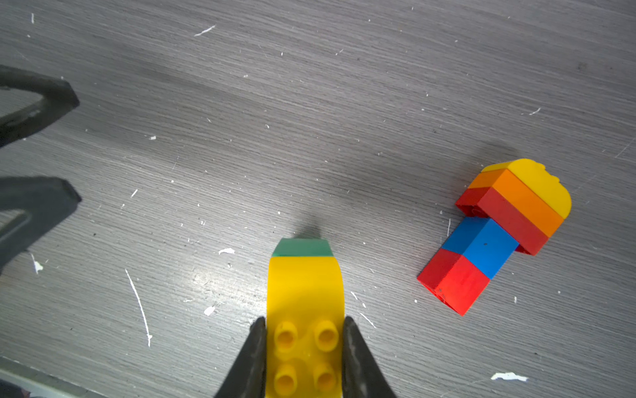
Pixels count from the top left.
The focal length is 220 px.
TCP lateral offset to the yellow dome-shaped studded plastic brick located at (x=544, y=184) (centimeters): right 19.2
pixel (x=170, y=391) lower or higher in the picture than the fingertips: lower
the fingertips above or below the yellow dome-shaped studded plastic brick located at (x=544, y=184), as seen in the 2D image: below
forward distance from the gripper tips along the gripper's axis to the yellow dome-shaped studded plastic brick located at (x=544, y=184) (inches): 4.2
